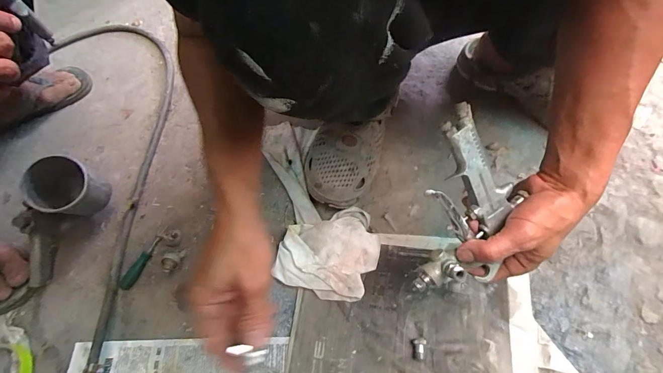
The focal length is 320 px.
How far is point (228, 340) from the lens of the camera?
10.69 inches

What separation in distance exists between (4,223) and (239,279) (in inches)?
24.74

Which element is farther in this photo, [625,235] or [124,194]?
[124,194]

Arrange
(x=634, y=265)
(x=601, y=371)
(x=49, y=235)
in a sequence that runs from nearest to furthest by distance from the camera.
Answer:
(x=601, y=371)
(x=634, y=265)
(x=49, y=235)

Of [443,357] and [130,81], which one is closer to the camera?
[443,357]

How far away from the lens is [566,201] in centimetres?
28.2

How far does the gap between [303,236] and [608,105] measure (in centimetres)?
36.7

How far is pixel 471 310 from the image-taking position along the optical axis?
1.407 feet

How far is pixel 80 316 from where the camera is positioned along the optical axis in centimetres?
50.8

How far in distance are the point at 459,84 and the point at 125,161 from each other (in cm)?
64.5

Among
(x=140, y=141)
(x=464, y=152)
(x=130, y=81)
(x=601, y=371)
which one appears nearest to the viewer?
(x=464, y=152)

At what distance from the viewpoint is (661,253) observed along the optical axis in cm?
42.0

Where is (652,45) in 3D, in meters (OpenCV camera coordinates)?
(0.245, -0.108, 0.247)

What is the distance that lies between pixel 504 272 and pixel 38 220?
0.666 metres

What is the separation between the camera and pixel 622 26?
25.2cm

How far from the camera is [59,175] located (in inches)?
18.54

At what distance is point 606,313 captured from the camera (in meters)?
0.406

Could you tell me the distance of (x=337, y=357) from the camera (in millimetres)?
425

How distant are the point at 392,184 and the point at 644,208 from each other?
1.118ft

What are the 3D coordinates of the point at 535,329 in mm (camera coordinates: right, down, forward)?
(251, 175, 399)

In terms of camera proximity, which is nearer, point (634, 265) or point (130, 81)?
point (634, 265)

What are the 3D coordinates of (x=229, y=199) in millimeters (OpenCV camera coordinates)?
(-91, 12, 291)

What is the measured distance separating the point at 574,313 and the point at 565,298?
0.061ft
